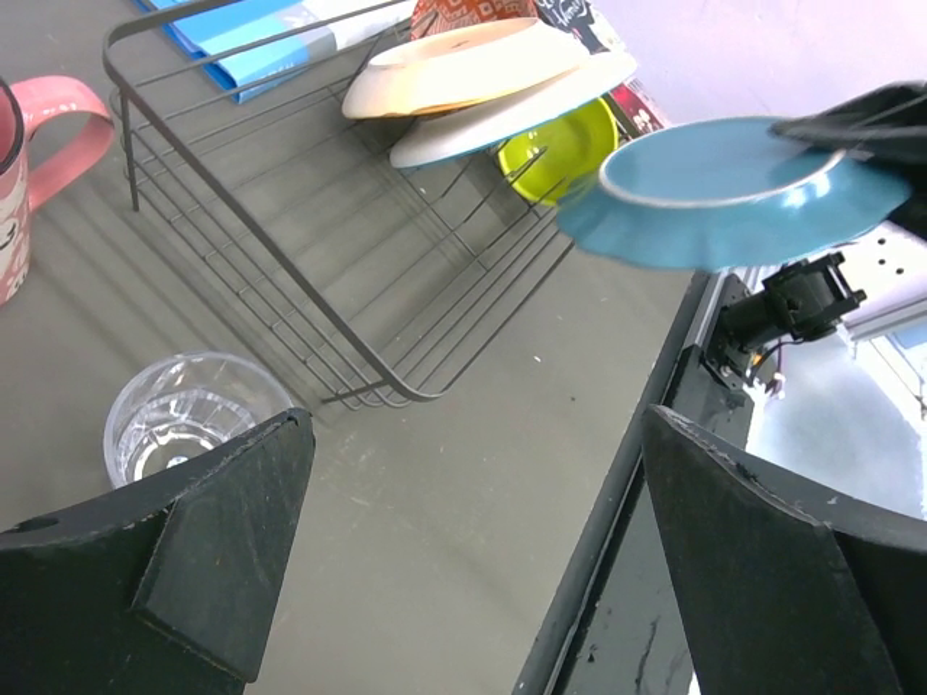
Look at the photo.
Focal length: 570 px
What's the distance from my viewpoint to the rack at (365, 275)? 44.8 centimeters.
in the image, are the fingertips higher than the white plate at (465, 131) No.
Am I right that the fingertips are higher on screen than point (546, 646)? Yes.
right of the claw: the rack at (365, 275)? No.
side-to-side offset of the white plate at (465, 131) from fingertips 0.7 centimeters left.
